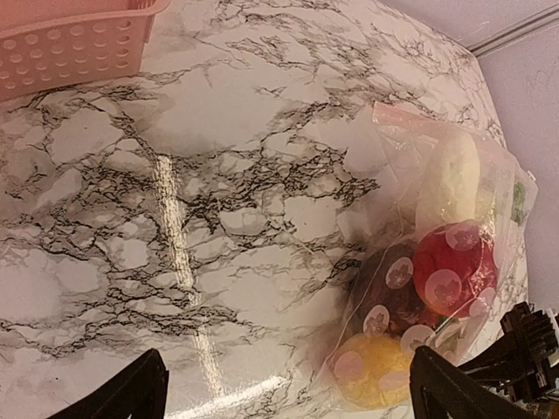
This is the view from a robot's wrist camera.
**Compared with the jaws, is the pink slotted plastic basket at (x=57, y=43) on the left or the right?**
Going by the photo, left.

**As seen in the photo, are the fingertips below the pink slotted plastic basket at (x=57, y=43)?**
Yes.

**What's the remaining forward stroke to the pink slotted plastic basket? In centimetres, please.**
Around 9.1 cm to go.

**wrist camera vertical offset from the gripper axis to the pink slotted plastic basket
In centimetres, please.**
Jog 13.2 cm up.

